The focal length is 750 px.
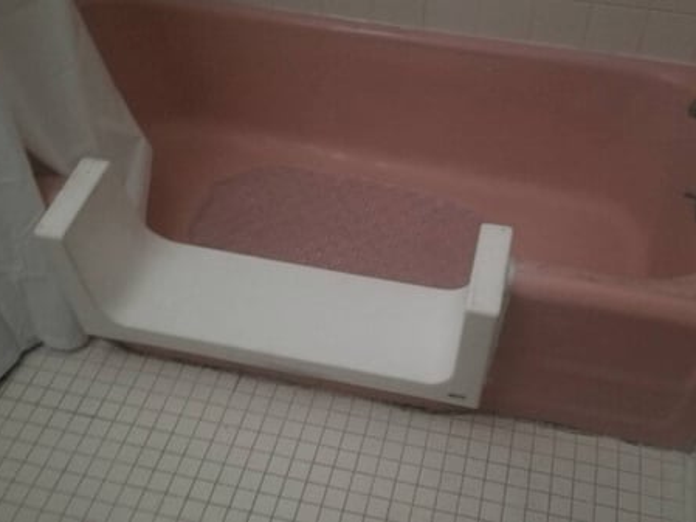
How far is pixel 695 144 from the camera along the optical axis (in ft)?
4.65

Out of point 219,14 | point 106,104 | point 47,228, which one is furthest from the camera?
point 219,14

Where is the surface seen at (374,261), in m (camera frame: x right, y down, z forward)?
(0.06, 0.00, 1.58)

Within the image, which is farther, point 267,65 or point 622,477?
point 267,65

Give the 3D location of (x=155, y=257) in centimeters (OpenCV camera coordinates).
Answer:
(-33, -1, 130)

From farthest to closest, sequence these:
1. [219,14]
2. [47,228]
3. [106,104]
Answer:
[219,14] > [106,104] > [47,228]

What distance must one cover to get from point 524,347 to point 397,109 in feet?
2.24

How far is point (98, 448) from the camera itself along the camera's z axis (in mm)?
1354

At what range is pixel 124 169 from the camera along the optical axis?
1390mm

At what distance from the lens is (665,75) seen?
4.76 feet

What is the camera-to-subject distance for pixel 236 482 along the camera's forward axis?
4.29ft

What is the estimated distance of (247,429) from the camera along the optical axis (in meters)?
1.37

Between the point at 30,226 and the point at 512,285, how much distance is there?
77 centimetres

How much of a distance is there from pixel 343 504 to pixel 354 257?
1.71 ft

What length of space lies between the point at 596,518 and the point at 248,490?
594 millimetres

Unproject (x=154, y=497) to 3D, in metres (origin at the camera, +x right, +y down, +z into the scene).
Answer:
(-0.33, 0.40, 1.29)

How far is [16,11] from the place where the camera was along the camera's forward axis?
108 centimetres

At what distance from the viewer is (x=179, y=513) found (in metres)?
1.28

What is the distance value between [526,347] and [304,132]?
0.81 metres

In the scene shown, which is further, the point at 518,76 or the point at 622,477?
the point at 518,76

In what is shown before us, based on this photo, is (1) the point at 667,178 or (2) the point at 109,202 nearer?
(2) the point at 109,202

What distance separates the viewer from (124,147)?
139 centimetres

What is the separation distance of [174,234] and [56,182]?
1.30ft
